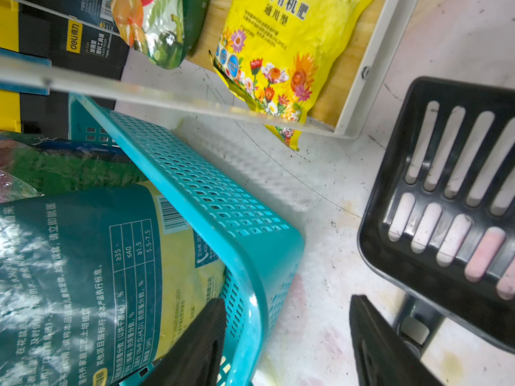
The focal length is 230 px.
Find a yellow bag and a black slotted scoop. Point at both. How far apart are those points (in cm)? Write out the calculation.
Yellow bag: at (289, 23), depth ~ 13.8 cm
Black slotted scoop: at (486, 221), depth ~ 13.1 cm
Gap in the image plane ~ 16.1 cm
Depth gap = 13.8 - 13.1 = 0.7 cm
Straight-line distance = sqrt(gap in the image plane**2 + depth gap**2) = sqrt(16.1**2 + 0.7**2) = 16.1 cm
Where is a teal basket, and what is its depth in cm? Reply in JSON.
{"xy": [258, 244], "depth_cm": 15.0}
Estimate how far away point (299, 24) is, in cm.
13.5
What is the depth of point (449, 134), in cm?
13.1
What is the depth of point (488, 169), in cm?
12.6
